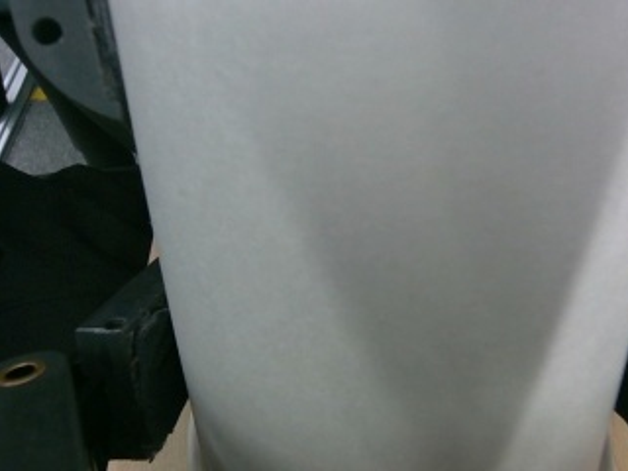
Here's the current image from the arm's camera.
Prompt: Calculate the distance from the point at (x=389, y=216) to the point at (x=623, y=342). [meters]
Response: It comes to 0.042 m.

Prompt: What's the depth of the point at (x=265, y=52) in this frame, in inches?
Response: Around 1.7 in.

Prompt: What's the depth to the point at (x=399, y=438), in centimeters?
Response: Close to 5.9 cm.

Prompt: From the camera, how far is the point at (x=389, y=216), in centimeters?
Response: Somewhere near 4.8 cm.

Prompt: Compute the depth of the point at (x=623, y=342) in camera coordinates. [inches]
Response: Close to 2.3 in.

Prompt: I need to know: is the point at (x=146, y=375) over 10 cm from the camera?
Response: no

